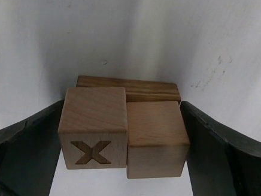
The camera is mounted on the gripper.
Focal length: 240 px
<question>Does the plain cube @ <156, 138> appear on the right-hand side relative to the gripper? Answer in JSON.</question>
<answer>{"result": true}</answer>
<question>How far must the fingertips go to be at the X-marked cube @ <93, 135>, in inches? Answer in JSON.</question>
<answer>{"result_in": 2}</answer>
